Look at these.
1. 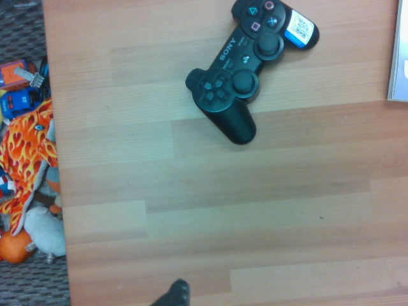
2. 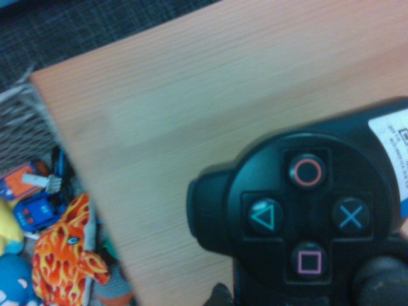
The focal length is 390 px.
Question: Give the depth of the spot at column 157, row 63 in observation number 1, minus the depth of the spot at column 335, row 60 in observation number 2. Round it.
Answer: 0.19 meters

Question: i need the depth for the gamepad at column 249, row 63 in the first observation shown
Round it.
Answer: 0.39 meters

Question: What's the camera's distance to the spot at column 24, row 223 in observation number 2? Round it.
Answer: 0.62 meters

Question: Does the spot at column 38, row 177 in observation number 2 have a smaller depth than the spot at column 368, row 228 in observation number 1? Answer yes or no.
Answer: No

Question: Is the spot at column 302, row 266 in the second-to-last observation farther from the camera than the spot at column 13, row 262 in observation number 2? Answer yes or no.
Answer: No

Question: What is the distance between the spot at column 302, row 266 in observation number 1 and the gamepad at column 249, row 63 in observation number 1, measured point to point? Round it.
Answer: 0.23 meters

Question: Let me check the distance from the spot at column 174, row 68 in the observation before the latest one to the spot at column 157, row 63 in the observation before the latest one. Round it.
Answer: 0.02 meters

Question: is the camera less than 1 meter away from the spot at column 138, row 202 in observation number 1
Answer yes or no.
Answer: Yes

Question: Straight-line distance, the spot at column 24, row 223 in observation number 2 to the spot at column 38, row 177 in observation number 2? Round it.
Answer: 0.08 meters

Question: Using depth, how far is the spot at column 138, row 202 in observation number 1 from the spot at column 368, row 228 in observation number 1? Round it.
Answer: 0.26 meters

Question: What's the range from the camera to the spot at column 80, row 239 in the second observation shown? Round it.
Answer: 0.59 meters

